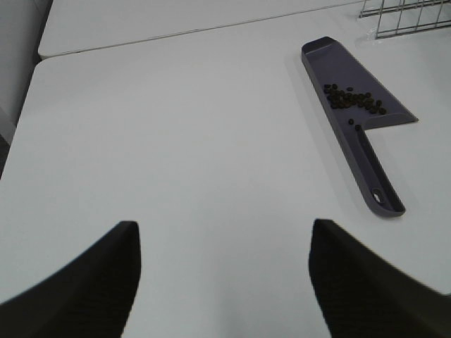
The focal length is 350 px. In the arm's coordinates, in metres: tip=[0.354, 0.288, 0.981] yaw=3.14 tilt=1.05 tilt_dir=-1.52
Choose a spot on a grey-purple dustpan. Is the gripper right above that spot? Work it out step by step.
Grey-purple dustpan: pixel (366, 151)
Spot straight below the gripper: below the image
Error right in the image ~ 0.166 m
Error up in the image ~ 0.232 m
Image right, in the arm's axes = (cos(yaw), sin(yaw)) = (cos(3.14), sin(3.14)) = (-1.000, 0.002)
Image up, in the arm's axes = (-sin(yaw), cos(yaw)) = (-0.002, -1.000)
Move = error right * image right + error up * image up = 0.166 * (-1.000, 0.002) + 0.232 * (-0.002, -1.000) = (-0.166, -0.232) m
New position = tip + move = (0.354, 0.288) + (-0.166, -0.232) = (0.188, 0.056) m
Length of the move = sqrt((-0.166)**2 + (-0.232)**2) = 0.285 m
Lined up (within 0.02 m)? 0.285 >= 0.02, so no
